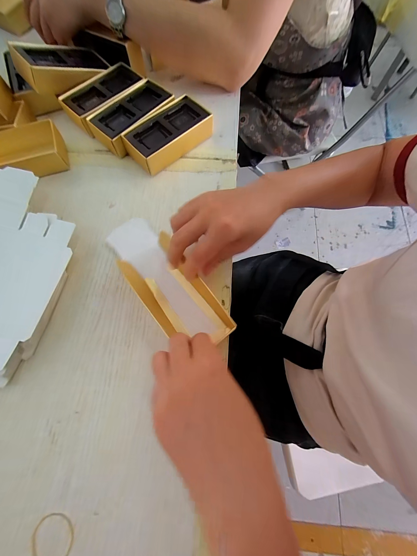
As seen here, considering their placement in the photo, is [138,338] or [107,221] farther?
[107,221]

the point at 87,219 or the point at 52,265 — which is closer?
the point at 52,265

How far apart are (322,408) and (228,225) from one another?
29.9 cm

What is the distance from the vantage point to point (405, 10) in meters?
0.57

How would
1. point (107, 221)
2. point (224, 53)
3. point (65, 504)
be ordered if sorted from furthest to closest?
point (224, 53)
point (107, 221)
point (65, 504)

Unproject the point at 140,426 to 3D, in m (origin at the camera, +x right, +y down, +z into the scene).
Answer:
(-0.064, 0.140, 0.201)

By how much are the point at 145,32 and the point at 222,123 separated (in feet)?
0.52

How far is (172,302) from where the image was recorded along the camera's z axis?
9.58 inches

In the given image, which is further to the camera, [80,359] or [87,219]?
[87,219]

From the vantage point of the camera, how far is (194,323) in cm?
23.5

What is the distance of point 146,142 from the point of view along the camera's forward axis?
28.5cm

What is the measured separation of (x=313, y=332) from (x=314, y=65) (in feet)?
2.06

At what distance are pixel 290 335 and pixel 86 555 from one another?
1.009ft

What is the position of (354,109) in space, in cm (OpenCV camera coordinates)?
(94.1, -108.5, 137.3)

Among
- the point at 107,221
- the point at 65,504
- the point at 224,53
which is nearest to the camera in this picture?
the point at 65,504

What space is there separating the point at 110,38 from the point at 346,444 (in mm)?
668

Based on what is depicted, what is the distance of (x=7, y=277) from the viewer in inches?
9.04

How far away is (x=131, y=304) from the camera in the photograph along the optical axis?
244mm

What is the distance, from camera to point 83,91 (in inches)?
12.21

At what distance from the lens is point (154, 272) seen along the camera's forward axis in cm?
25.3

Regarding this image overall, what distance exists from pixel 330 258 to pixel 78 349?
112.3 centimetres

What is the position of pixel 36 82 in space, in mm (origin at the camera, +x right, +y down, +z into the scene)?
(-228, -259, 283)

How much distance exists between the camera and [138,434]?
0.651 feet
